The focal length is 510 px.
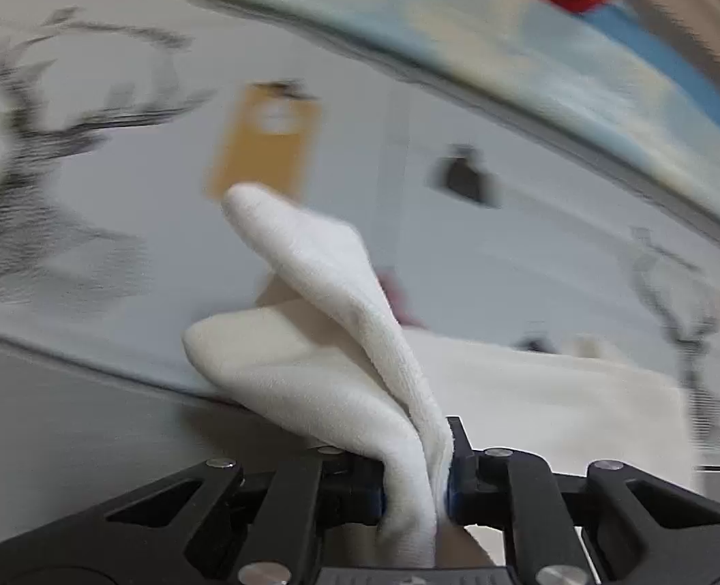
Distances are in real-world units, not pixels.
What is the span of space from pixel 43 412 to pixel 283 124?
261 millimetres

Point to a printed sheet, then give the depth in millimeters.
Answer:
(91,137), 302 millimeters

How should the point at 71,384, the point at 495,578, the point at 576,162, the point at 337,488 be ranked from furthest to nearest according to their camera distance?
the point at 576,162
the point at 71,384
the point at 337,488
the point at 495,578

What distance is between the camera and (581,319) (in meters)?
0.412

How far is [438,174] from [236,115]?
0.171 meters

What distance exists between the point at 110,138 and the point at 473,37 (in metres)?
0.402

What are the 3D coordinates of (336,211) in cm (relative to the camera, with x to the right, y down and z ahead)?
(-1.7, -5.7, 35.6)

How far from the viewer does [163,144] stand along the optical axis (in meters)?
0.323

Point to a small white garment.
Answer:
(322, 369)

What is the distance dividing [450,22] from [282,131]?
0.273m

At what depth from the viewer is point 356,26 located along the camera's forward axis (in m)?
0.432

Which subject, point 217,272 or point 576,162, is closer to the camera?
point 217,272

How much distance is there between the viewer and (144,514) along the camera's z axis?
78 millimetres

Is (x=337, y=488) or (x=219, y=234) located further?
(x=219, y=234)

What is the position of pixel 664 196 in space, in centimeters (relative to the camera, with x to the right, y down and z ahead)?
(39.2, -12.9, 56.8)

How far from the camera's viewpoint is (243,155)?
0.345m

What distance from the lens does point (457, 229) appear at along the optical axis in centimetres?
39.6

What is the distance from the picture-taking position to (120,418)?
249mm

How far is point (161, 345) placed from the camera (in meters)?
0.274
